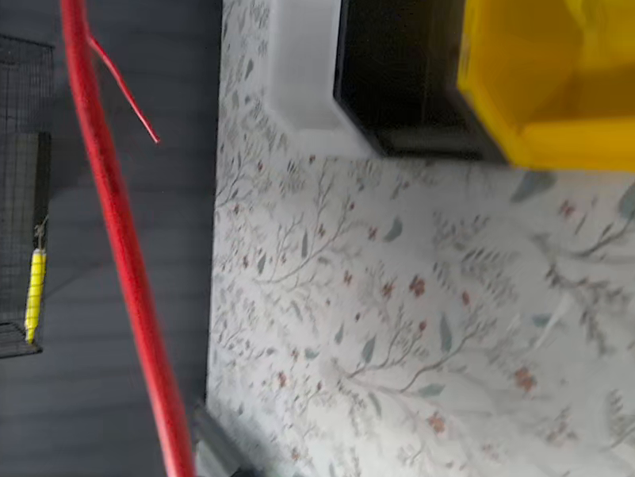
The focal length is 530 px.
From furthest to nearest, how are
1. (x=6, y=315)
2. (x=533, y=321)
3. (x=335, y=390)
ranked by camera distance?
(x=6, y=315) → (x=335, y=390) → (x=533, y=321)

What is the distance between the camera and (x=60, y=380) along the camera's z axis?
778 mm

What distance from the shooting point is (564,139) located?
301 mm

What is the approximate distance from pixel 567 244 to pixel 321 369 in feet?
0.962

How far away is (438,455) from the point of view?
0.435 m

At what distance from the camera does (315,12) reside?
1.684 feet

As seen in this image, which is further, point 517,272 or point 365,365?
point 365,365

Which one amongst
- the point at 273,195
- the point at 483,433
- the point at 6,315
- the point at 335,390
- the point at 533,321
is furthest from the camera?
the point at 6,315

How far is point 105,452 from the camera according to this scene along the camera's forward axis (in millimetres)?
829

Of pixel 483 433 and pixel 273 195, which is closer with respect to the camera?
pixel 483 433

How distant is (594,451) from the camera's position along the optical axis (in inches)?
13.29

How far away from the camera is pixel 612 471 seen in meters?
0.330

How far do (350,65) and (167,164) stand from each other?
1.664 feet

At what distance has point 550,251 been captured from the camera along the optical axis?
35.7 cm

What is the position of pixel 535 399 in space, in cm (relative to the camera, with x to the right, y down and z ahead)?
(12.7, 9.2, 36.7)

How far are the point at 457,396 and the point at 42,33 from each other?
2.282ft

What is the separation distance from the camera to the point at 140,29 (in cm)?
78.8

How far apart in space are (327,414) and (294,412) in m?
0.067

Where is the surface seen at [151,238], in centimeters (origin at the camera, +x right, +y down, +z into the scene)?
(-27.3, 0.0, 83.2)

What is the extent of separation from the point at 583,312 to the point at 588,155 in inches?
3.55

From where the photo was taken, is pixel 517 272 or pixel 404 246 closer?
pixel 517 272

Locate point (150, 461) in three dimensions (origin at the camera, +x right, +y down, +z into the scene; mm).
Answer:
(-286, 352, 873)

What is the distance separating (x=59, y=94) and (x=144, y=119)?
130mm
